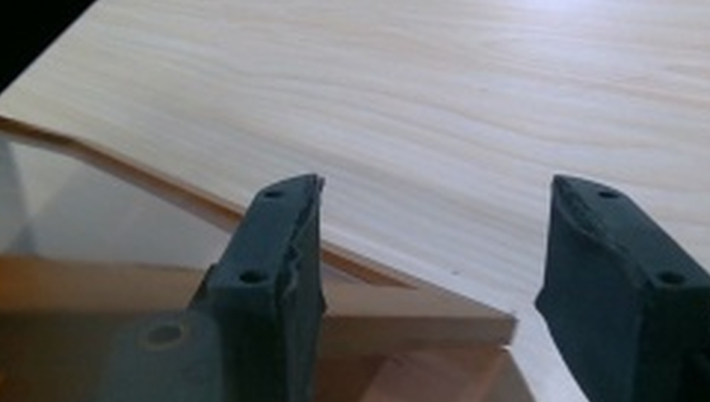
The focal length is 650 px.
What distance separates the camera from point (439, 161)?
322 mm

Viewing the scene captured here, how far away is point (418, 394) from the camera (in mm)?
254

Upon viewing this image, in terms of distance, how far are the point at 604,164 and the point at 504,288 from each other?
0.242 ft

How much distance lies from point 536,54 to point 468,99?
44mm

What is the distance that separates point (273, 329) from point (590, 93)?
0.274 metres

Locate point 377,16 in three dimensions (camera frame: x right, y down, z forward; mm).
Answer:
(15, -120, 416)

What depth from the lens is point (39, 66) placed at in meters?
0.574

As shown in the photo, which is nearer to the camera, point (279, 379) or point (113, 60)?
point (279, 379)

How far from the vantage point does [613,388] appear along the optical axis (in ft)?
0.260

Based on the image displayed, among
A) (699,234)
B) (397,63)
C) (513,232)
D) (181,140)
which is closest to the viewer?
(699,234)

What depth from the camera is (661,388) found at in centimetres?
7.4

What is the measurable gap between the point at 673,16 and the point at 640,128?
0.245 feet

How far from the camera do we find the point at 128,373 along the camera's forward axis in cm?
6.4

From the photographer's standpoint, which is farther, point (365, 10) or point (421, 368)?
point (365, 10)

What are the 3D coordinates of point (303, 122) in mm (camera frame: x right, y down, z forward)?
(-30, -47, 383)

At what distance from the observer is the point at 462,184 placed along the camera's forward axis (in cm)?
30.8

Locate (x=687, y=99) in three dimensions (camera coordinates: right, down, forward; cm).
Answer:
(15.1, -4.6, 28.4)

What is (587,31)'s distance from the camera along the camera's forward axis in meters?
0.334

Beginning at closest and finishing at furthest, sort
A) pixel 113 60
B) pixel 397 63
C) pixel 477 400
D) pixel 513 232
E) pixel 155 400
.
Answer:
pixel 155 400 → pixel 477 400 → pixel 513 232 → pixel 397 63 → pixel 113 60

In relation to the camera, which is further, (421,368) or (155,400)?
(421,368)

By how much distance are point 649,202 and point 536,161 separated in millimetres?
55

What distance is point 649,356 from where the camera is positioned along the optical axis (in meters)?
0.072

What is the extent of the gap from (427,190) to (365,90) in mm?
92
